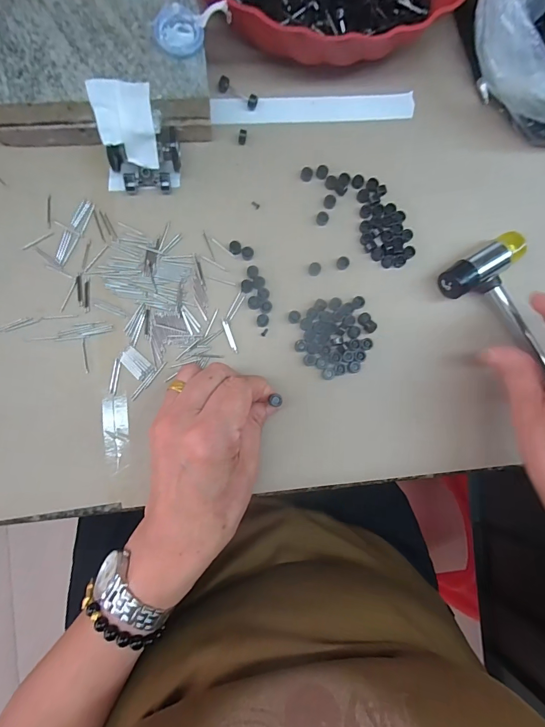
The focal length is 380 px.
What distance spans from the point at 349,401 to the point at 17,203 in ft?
0.913

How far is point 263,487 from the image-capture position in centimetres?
26.8

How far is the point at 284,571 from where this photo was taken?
10.98 inches

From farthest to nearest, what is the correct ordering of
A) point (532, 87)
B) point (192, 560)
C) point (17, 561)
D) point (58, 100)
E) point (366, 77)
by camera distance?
point (17, 561)
point (366, 77)
point (532, 87)
point (58, 100)
point (192, 560)

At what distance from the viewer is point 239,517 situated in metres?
0.223

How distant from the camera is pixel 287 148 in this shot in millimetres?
297

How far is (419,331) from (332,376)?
7.6 cm

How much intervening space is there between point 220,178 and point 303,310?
117 mm

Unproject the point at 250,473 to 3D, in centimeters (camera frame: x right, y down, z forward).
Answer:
(-1.4, 6.9, 23.0)

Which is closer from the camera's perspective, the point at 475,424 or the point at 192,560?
the point at 192,560

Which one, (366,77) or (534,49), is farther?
(366,77)

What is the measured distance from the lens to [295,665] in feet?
0.653

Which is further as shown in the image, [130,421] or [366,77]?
[366,77]

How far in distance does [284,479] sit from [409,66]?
0.336 meters

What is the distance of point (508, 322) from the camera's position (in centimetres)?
29.4

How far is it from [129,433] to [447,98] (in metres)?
0.363

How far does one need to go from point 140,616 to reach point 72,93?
1.067ft

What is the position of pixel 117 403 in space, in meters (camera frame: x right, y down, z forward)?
(-0.110, 0.029, 0.262)

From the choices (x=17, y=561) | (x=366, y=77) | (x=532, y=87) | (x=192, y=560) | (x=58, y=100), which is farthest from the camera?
(x=17, y=561)

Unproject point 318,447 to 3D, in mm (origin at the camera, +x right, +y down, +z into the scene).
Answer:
(34, 63, 279)

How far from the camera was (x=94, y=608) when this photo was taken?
0.709 feet

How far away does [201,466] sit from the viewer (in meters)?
0.200

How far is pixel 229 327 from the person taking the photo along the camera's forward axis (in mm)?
278
